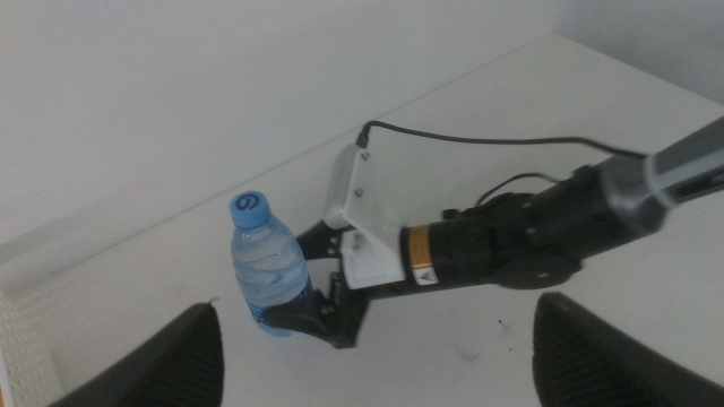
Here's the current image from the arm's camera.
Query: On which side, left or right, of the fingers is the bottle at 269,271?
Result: Left.
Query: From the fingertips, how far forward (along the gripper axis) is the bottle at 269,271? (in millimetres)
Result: 287 mm.
